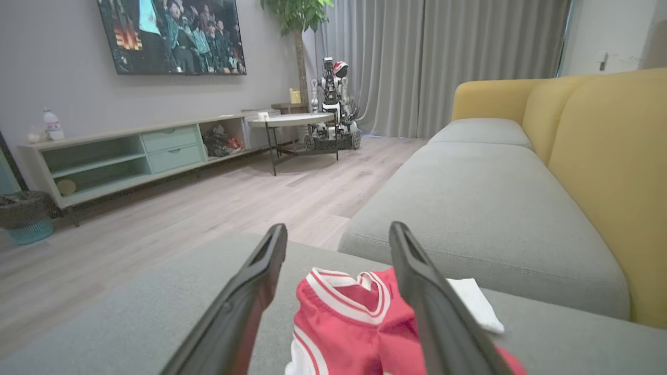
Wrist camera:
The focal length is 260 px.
The camera sees the banded neckline near x=338, y=291 at a depth of 1.0 feet.
Comparing how far the point at x=113, y=213 and the point at x=214, y=91 are from the camera, the nearer is the point at x=113, y=213.
The distance between the lens and the point at x=421, y=125 is 10.2 feet.
The point at x=150, y=161 lies at roughly 5.9 feet from the camera.
Relative to the camera, the point at x=588, y=145 sits at a depth of 2.5 feet.
The camera depth at the point at x=382, y=332 is 0.8 feet.
The point at x=472, y=169 is at a depth of 2.9 feet.
